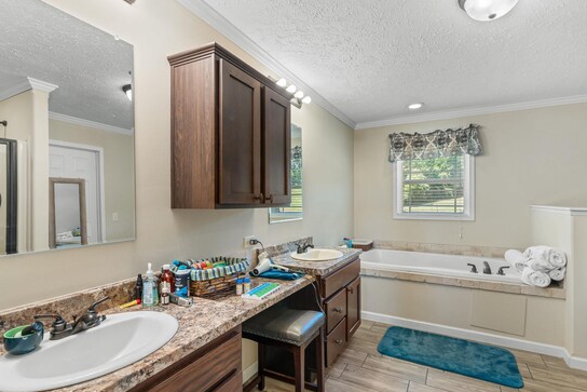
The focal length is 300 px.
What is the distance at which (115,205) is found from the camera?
140 cm

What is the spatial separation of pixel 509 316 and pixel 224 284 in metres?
2.73

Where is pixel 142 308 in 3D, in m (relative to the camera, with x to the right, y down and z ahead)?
(-0.67, 0.50, 1.32)

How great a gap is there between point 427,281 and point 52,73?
3293 mm

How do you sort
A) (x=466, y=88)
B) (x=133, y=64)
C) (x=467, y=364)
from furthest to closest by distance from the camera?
(x=466, y=88) > (x=467, y=364) > (x=133, y=64)

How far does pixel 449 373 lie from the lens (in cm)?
231

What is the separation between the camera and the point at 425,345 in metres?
2.74

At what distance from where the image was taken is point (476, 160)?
12.3 ft

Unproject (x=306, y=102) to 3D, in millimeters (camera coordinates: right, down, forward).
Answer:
(124, -855, 2695)

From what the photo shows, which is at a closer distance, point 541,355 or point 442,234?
point 541,355

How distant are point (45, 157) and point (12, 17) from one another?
510 millimetres

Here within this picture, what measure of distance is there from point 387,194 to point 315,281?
8.41 feet

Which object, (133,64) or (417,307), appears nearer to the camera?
(133,64)

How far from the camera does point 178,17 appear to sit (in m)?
1.71

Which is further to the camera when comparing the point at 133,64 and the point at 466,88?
the point at 466,88

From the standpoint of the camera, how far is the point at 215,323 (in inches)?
44.9

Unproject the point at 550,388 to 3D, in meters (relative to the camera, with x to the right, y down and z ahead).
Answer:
(1.87, 1.39, 2.14)

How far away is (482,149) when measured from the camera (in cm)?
369

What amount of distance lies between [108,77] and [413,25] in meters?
1.86

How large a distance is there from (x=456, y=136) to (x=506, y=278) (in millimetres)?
1819

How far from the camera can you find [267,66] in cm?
243

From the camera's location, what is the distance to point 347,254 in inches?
101

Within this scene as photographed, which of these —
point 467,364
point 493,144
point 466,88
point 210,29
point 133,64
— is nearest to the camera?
point 133,64
